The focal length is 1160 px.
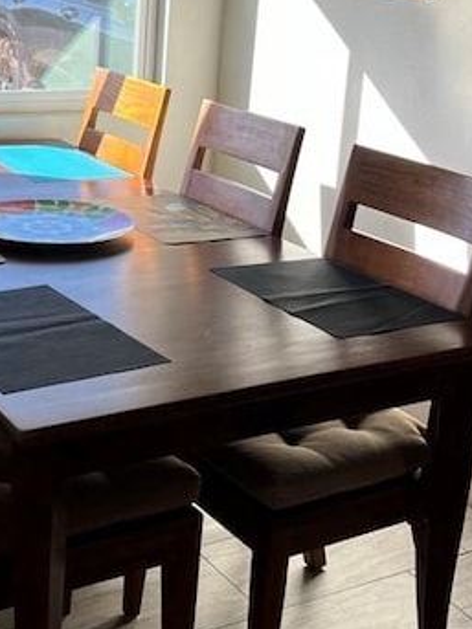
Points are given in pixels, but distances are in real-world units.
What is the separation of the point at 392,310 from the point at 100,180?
1.07m

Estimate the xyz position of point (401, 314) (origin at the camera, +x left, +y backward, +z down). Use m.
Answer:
(-0.30, -2.17, 0.00)

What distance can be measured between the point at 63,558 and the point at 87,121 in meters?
1.90

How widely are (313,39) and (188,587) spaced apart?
1944 mm

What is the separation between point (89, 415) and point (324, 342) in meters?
0.51

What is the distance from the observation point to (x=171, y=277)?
2278 mm

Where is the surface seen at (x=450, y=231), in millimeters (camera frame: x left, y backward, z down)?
(-425, -2311, -166)

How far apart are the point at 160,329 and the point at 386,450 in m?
0.50

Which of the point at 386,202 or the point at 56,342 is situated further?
the point at 386,202

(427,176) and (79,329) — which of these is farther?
(427,176)

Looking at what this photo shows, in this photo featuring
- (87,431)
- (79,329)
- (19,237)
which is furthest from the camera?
(19,237)

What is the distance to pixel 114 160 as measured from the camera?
10.9 feet

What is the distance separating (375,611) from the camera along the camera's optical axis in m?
2.65

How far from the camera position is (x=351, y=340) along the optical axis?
79.7 inches

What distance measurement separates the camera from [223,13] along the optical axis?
384 centimetres

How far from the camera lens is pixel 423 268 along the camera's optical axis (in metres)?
2.35

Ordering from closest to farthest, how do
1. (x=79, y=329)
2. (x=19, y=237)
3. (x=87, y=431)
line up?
(x=87, y=431) < (x=79, y=329) < (x=19, y=237)

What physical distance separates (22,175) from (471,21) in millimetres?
1222

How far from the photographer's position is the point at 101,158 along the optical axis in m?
3.38

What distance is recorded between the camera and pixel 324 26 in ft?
11.2

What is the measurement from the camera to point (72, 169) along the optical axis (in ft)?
10.0

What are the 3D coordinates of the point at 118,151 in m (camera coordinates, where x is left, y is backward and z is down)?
(0.34, -3.32, -0.47)

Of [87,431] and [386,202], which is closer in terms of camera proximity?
[87,431]
